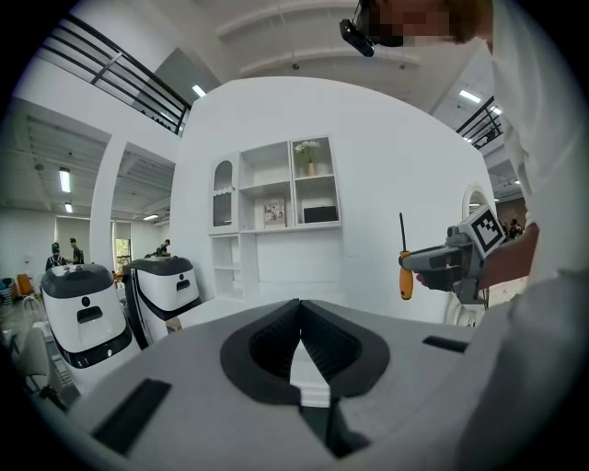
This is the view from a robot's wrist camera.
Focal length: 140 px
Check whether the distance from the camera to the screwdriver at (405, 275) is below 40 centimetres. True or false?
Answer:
true
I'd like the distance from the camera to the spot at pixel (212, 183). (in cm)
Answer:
The spot at pixel (212, 183) sits about 97.6 centimetres away.
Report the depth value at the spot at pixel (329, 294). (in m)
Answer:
It's 0.927 metres away.
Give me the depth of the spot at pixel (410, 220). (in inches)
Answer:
I'd say 34.9 inches.
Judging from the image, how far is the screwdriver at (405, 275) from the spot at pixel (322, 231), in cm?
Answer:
Estimated: 83.5 centimetres.
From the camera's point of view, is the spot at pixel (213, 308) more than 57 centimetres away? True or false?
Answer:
true
